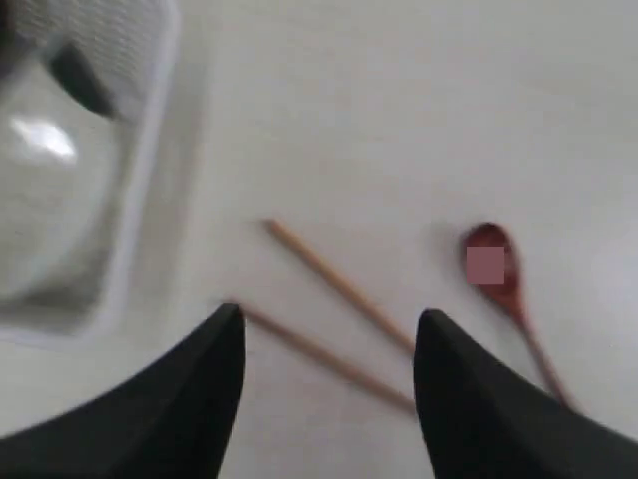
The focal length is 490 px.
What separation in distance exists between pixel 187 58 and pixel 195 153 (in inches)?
2.22

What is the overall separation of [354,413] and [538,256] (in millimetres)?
175

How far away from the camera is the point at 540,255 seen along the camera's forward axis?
35.9cm

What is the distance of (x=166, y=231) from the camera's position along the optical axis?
0.271m

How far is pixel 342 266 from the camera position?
30.4 centimetres

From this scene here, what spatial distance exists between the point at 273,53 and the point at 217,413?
255 mm

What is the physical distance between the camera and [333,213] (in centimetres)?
30.6

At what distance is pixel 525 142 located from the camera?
0.370 metres

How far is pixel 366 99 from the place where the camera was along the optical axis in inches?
12.77

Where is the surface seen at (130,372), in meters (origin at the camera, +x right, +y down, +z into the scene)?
(-0.097, 0.068, 0.258)

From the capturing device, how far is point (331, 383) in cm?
29.3

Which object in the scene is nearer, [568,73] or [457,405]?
[457,405]

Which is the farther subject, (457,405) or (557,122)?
(557,122)

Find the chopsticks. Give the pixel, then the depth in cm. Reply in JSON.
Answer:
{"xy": [339, 289], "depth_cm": 30.2}

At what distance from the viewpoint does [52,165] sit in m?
0.253

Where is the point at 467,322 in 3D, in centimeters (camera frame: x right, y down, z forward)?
(9.8, 5.5, 33.0)

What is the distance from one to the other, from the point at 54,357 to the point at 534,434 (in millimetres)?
242

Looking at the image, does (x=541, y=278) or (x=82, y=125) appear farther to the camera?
(x=541, y=278)
